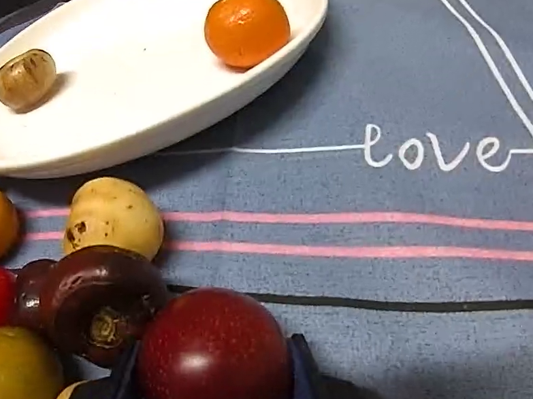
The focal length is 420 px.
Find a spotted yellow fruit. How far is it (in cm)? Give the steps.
Position in the image: (113, 219)
Edge pixels: (68, 214), (162, 221)
Span in pixels = sqrt((162 - 68)^2 + (221 - 214)^2) = 94 px
True span ≈ 3.4 cm
Depth = focal length * true span / span in pixels = 420 * 3.4 / 94 = 15.2 cm
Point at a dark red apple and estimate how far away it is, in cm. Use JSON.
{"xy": [214, 359], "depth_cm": 9.6}
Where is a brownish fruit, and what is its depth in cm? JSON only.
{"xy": [26, 81], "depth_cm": 23.3}
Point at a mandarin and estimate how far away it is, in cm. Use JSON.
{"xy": [248, 27], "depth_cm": 18.9}
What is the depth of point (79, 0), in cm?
30.8
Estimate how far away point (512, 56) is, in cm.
16.9
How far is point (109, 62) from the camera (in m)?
0.265
